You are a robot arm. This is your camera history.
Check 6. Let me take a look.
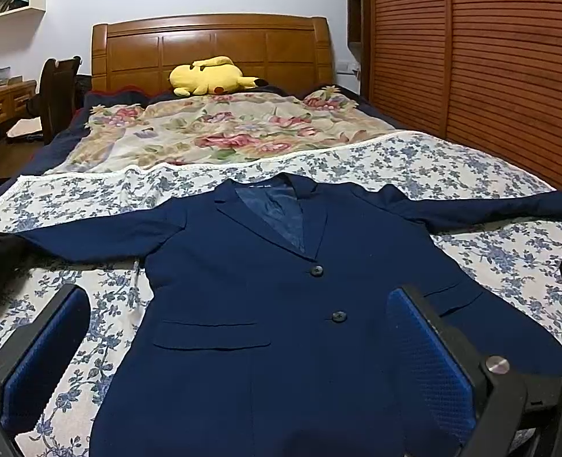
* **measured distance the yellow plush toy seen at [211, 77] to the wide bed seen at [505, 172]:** 1.36 m
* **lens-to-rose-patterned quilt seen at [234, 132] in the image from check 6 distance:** 1.23 m
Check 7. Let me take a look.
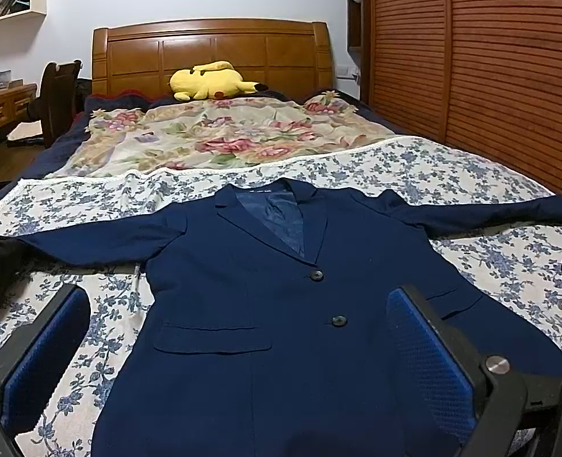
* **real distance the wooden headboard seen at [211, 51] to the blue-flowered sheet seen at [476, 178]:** 1.49 m
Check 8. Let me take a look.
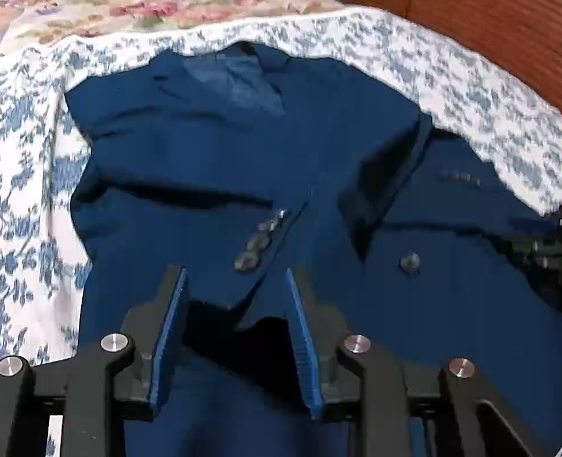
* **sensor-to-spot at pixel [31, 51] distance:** 0.46 m
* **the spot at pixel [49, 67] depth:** 0.42 m
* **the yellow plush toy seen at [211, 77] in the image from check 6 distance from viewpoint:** 1.59 m
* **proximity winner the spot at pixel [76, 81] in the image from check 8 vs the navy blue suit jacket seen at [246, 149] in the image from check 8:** The navy blue suit jacket seen at [246, 149] in the image from check 8
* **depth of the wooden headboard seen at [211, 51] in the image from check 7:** 1.69 m
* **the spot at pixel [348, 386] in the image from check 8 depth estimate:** 0.07 m
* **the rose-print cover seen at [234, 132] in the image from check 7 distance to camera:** 1.29 m
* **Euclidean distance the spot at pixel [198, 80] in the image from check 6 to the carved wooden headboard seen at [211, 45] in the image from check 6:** 0.27 m
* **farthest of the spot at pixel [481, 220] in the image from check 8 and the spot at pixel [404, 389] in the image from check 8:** The spot at pixel [481, 220] in the image from check 8
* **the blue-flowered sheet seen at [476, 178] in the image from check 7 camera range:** 0.77 m
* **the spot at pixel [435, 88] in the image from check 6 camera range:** 1.18 m
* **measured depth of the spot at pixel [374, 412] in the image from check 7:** 0.28 m
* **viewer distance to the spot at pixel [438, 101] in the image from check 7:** 1.18 m
